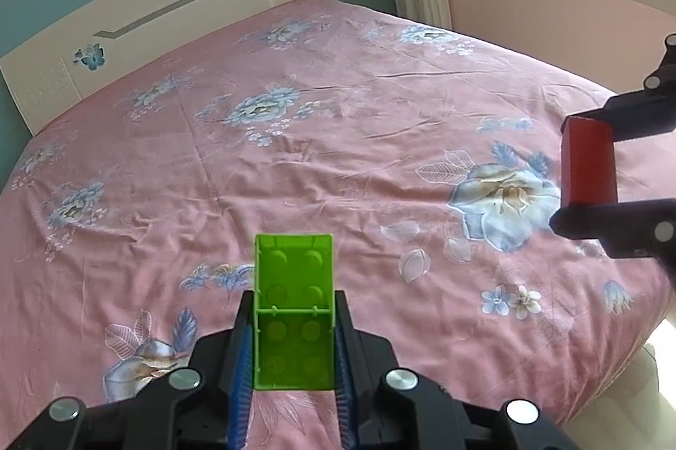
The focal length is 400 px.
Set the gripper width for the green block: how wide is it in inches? roughly 0.8 inches
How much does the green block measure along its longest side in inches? roughly 1.7 inches
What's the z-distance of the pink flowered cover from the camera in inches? roughly 29.9 inches
